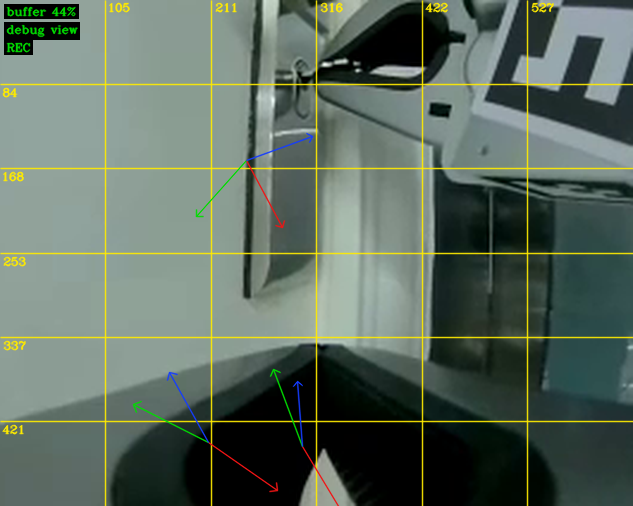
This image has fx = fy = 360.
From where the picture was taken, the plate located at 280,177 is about 20.1 centimeters away.
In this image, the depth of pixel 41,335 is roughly 10.7 centimeters.
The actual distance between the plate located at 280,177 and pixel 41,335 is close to 13.9 centimeters.
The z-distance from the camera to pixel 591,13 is 7.4 centimeters.
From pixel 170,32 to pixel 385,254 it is 21.9 centimeters.
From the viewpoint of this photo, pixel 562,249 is 53.0 centimeters away.
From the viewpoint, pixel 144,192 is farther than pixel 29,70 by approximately 4.9 centimeters.
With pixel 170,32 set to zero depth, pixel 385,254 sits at 15.5 centimeters.
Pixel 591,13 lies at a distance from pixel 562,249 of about 56.1 centimeters.
